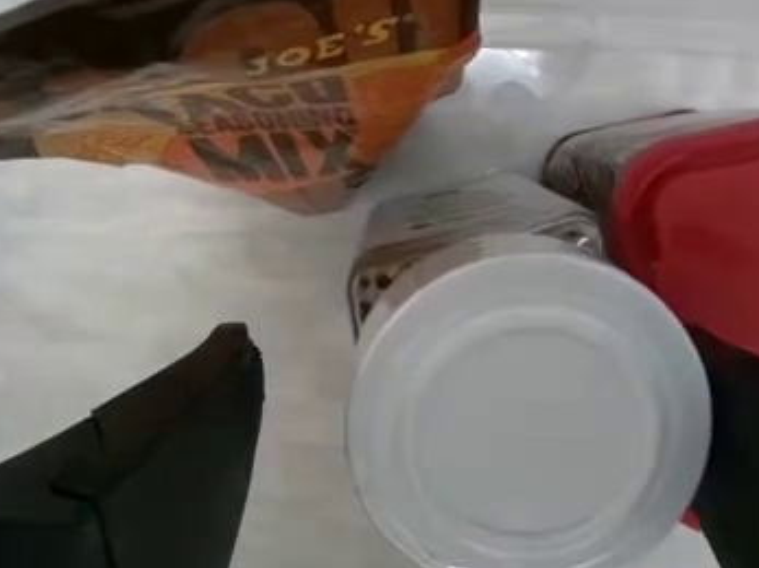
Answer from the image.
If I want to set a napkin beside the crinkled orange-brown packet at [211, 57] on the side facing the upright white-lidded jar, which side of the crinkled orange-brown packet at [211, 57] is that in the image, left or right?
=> right
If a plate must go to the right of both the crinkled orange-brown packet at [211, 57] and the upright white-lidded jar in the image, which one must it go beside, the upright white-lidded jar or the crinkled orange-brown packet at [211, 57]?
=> the upright white-lidded jar
